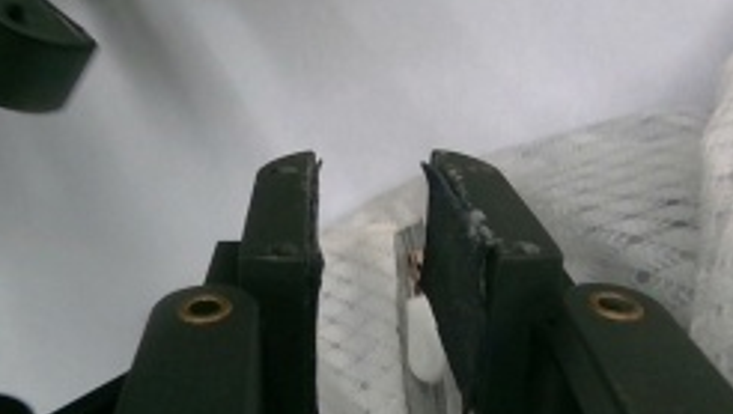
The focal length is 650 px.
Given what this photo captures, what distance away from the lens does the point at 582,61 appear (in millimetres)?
185

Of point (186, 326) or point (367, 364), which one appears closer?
point (186, 326)

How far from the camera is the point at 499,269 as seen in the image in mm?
75

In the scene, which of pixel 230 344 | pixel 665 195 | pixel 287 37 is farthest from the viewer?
pixel 287 37

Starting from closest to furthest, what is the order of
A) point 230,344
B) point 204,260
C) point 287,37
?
1. point 230,344
2. point 204,260
3. point 287,37

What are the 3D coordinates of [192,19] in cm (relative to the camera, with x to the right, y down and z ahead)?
(-6.0, -6.5, 21.8)

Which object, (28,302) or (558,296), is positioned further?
(28,302)

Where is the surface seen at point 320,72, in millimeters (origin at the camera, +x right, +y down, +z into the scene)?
(-15, -42, 200)

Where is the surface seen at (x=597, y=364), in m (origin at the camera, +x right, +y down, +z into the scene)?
(0.022, 0.015, 0.064)

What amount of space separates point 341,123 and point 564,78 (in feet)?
0.212

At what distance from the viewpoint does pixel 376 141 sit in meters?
0.187

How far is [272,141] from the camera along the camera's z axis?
19.4cm

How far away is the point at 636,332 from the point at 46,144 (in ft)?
0.645

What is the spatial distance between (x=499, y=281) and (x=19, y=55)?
0.085 meters

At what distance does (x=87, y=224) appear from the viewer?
0.194 meters

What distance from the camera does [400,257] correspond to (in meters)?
0.168

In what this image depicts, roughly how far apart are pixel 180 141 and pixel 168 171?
0.010 metres

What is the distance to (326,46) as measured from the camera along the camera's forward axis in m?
0.203

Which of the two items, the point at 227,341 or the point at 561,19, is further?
the point at 561,19

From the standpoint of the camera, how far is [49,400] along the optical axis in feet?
0.573

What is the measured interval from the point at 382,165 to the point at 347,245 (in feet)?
0.087

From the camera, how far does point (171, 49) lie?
0.215m

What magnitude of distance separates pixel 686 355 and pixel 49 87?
4.07 inches
